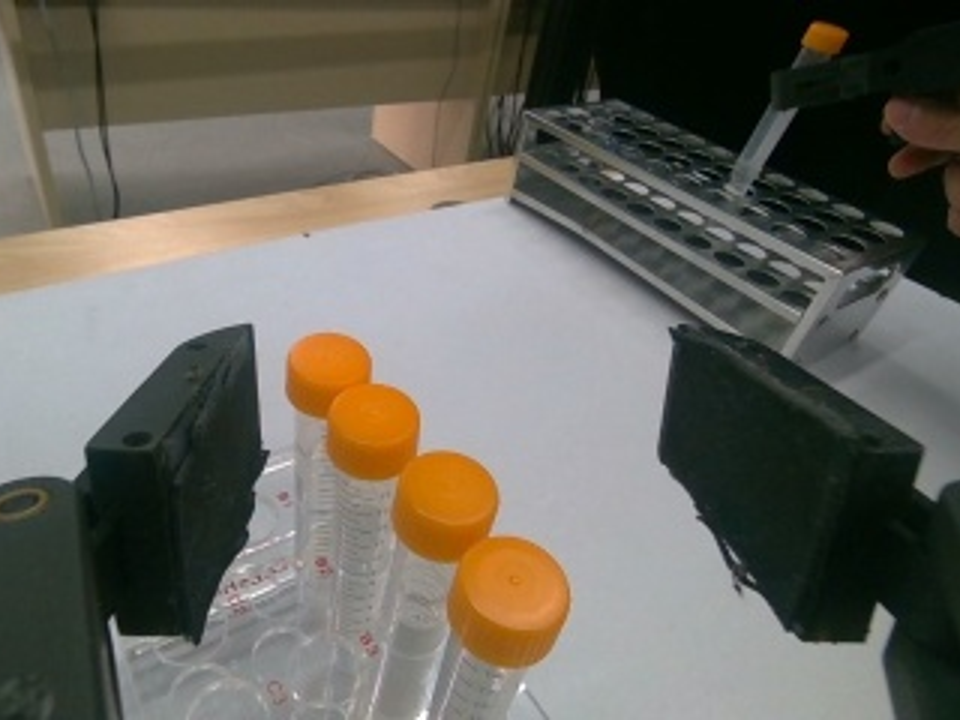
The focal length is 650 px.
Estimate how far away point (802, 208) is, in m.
0.391
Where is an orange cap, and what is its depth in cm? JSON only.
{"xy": [508, 592], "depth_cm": 11.4}
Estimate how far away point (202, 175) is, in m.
2.013
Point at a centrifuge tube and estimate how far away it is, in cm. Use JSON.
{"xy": [445, 487], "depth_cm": 13.1}
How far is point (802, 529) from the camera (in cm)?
7.5
